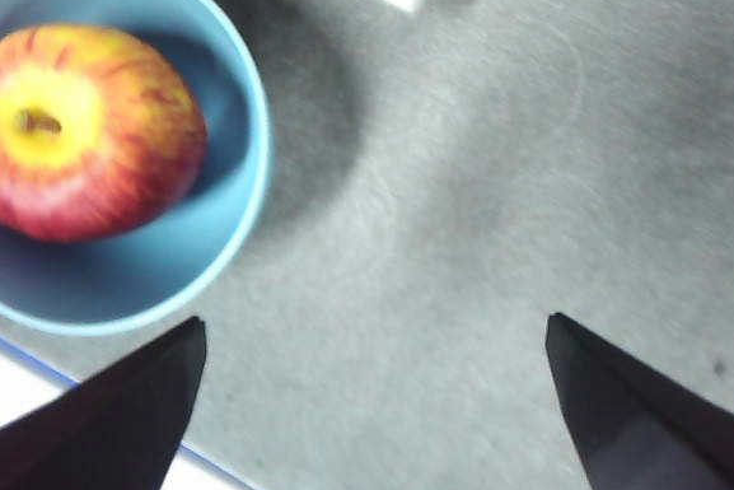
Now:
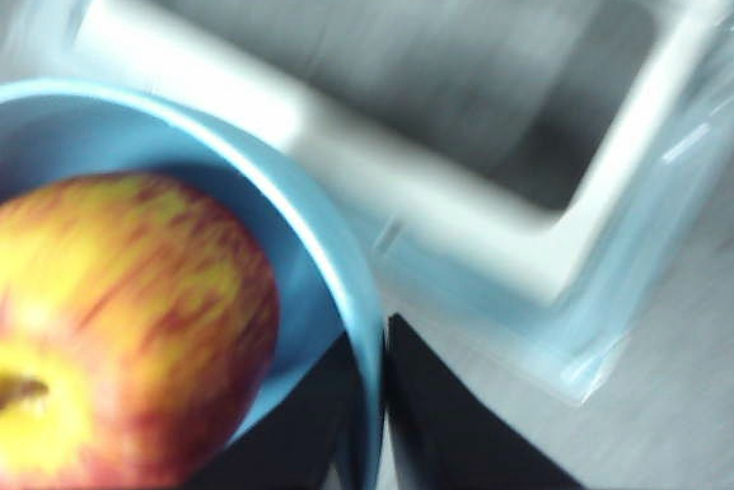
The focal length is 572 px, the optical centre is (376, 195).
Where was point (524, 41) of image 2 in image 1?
out of view
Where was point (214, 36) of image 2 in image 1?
out of view
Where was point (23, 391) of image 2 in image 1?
moved
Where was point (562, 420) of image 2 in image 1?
[395, 114]
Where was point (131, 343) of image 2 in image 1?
moved
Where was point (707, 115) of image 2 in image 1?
out of view
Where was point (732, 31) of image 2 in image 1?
out of view
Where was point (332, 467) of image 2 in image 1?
on the gripper
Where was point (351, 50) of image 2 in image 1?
out of view
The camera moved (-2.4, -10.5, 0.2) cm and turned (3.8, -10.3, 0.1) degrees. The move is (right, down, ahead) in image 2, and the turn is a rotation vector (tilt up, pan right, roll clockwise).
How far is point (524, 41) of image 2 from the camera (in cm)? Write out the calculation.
Match in image 1: out of view, so can't triangulate
Depth by eye ≈ 23.6 cm
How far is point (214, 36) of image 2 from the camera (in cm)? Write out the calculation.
Match in image 1: out of view, so can't triangulate
Depth by eye ≈ 27.5 cm
